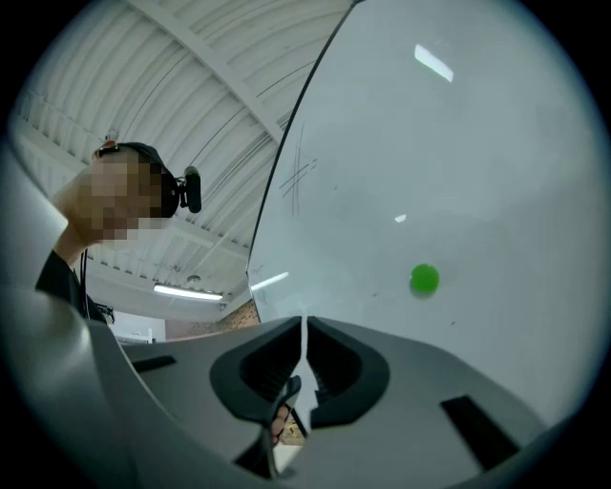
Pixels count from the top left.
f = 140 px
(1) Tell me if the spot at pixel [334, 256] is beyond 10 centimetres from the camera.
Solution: Yes
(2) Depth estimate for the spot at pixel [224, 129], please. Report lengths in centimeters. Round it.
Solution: 108
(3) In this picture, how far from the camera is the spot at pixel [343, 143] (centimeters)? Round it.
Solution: 21
